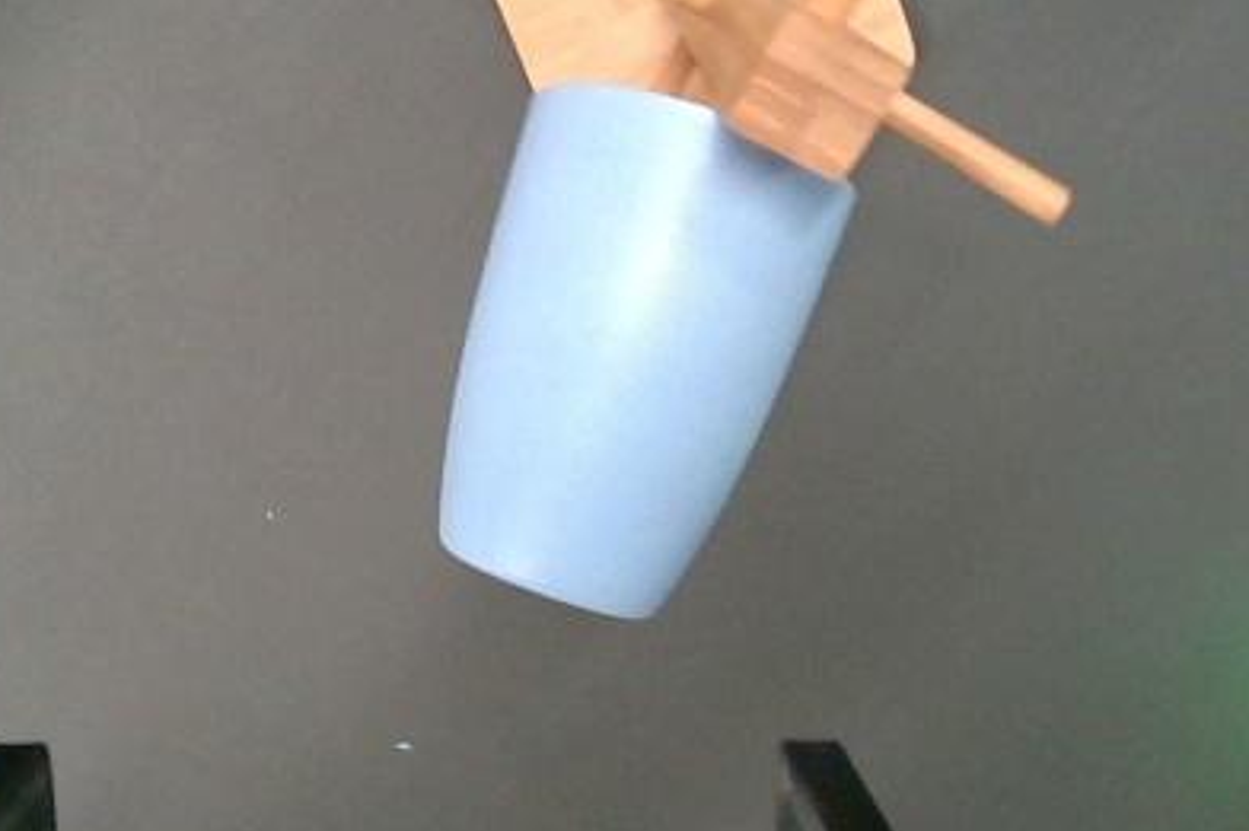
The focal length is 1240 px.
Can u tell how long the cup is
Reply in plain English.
In real life, the cup is about 10.7 centimeters long.
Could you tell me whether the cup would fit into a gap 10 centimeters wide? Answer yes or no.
Yes
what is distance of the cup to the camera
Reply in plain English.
The distance from the camera to the cup is 25.4 centimeters.
